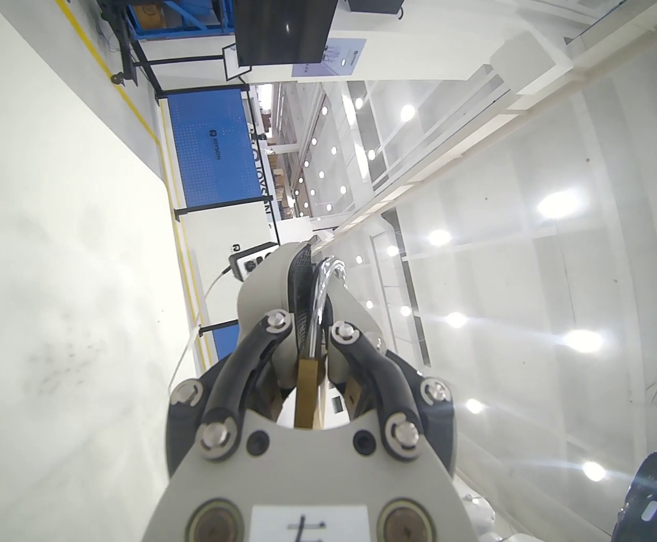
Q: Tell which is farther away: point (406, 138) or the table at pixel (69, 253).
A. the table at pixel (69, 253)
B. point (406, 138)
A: B
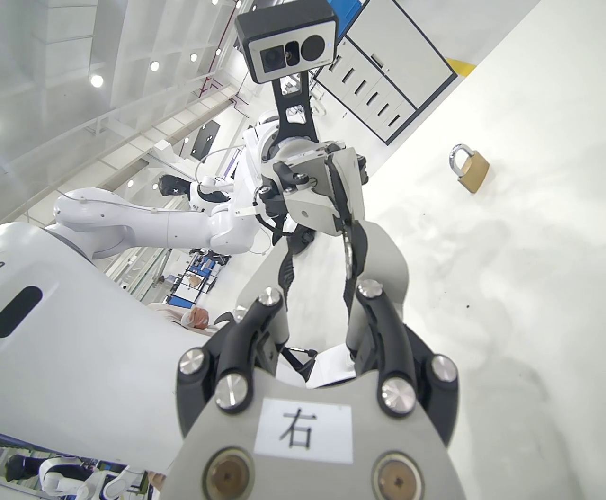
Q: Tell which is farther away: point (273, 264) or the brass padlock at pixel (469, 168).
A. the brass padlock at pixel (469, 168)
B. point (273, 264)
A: A
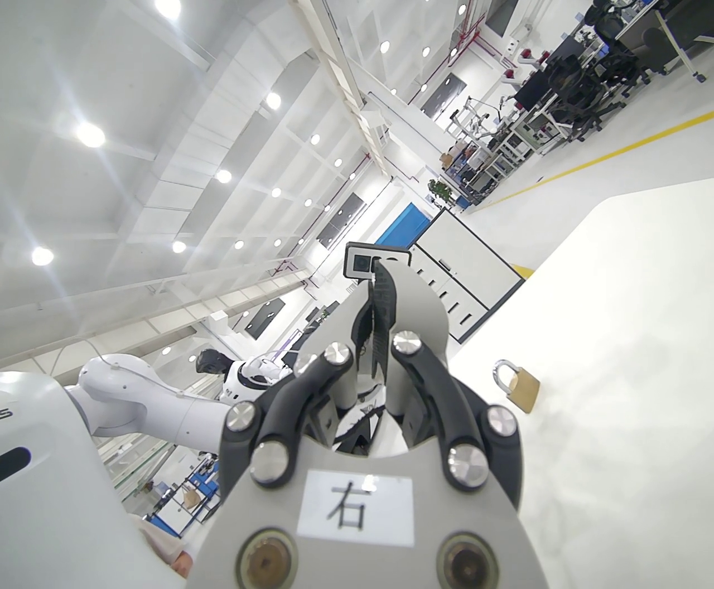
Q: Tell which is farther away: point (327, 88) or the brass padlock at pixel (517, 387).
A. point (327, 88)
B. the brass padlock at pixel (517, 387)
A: A
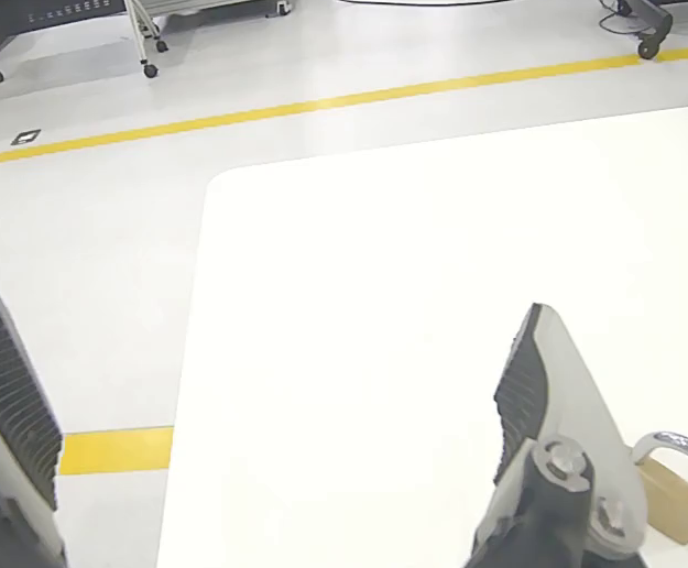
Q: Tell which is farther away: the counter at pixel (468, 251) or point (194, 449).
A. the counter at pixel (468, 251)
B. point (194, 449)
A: A
